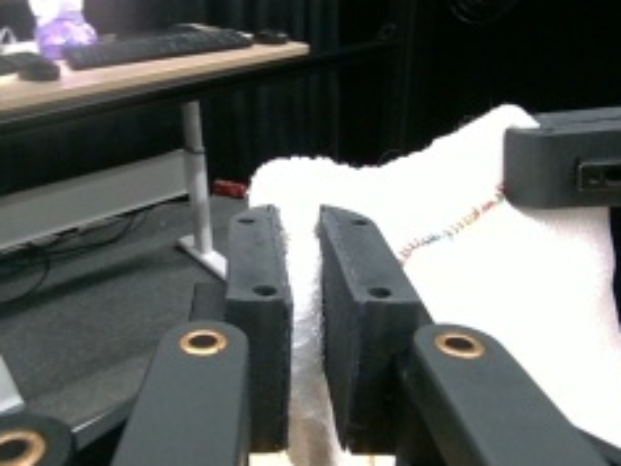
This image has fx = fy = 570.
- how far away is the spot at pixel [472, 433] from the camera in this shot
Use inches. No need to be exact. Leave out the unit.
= 2
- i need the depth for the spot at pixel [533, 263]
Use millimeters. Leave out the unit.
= 194
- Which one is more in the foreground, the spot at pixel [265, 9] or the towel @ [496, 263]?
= towel @ [496, 263]
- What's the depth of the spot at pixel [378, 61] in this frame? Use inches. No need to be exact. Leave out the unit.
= 54
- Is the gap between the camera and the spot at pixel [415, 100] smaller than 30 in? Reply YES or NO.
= NO.
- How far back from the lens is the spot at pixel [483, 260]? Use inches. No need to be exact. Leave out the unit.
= 7
